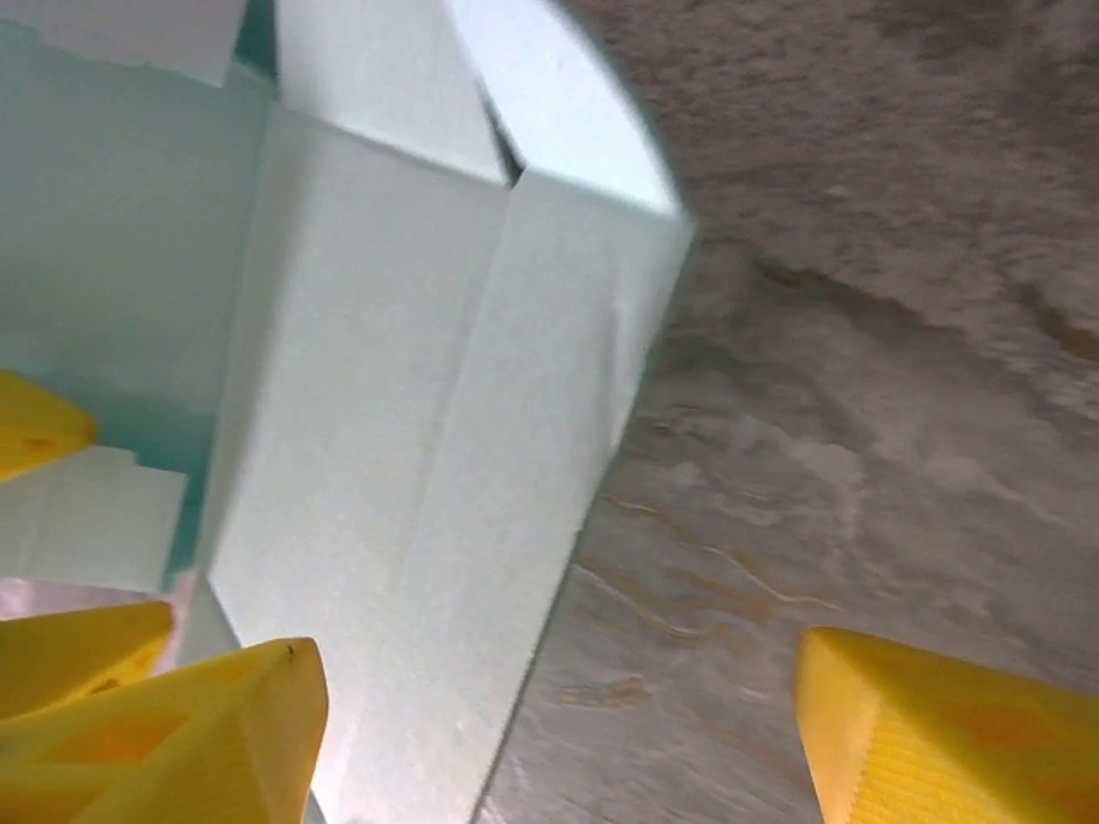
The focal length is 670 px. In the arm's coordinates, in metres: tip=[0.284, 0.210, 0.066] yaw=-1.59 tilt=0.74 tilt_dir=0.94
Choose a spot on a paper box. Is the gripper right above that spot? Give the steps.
Paper box: at (449, 210)
Where the gripper would land: (709, 578)
Offset right in the image ≈ -0.059 m
Offset up in the image ≈ 0.081 m
Image right, in the arm's axes = (cos(yaw), sin(yaw)) = (cos(-1.59), sin(-1.59)) = (-0.019, -1.000)
Image up, in the arm's axes = (-sin(yaw), cos(yaw)) = (1.000, -0.019)
Move = offset right × image right + offset up × image up = -0.059 × (-0.019, -1.000) + 0.081 × (1.000, -0.019) = (0.082, 0.057) m
Goal = tip + move = (0.284, 0.210) + (0.082, 0.057) = (0.366, 0.267) m
Distance to move = √(0.082² + 0.057²) = 0.100 m
Lined up (within 0.02 m)? 0.100 ≥ 0.02, so no
